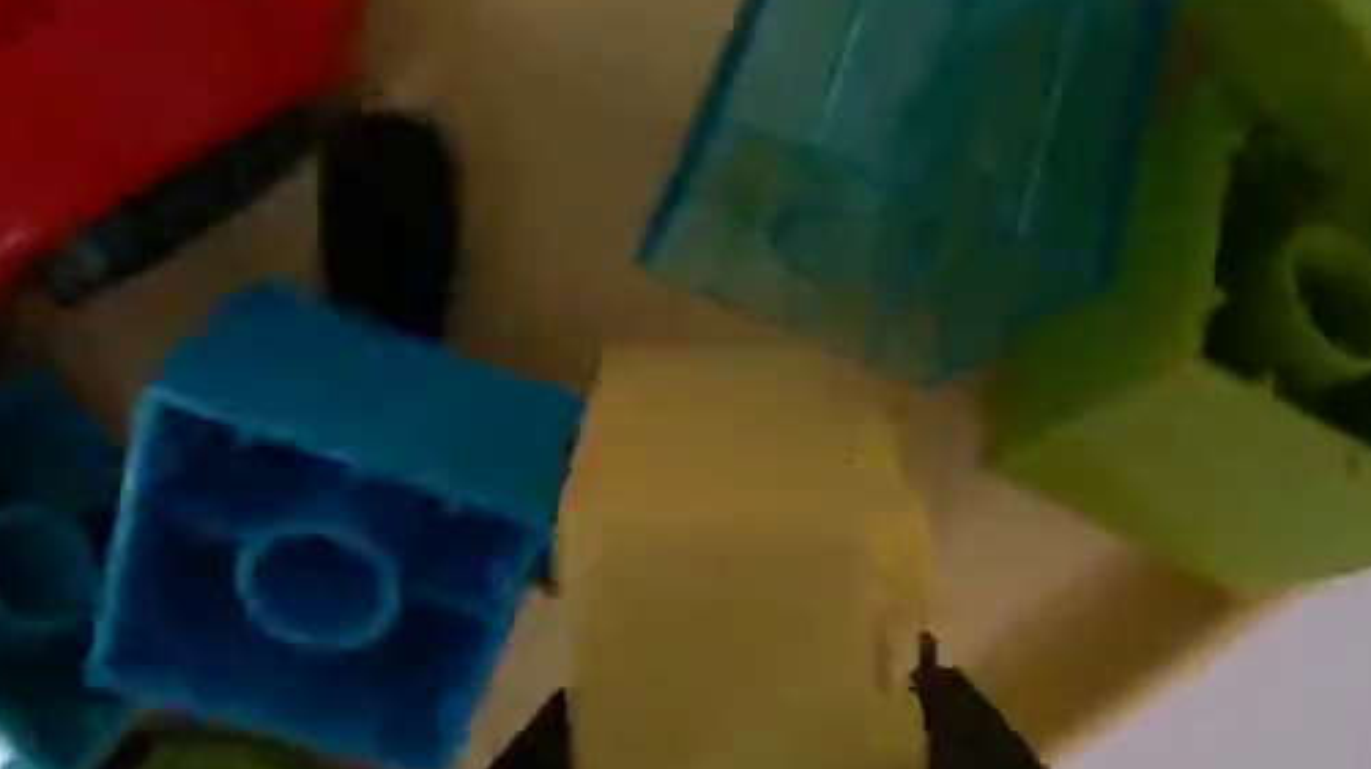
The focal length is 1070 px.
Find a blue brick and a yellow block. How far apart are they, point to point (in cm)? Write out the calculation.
Blue brick: at (324, 526), depth ≈ 8.5 cm
Yellow block: at (751, 597), depth ≈ 6.8 cm
Offset in the image plane ≈ 3.4 cm
Depth offset = 8.5 - 6.8 = 1.7 cm
Total distance = √(offset in the image plane² + depth offset²) = √(3.4² + 1.7²) = 3.8 cm
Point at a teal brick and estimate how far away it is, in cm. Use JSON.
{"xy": [909, 91], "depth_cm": 8.4}
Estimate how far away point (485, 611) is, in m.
0.092
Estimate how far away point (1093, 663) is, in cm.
11.6
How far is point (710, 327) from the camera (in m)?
0.107
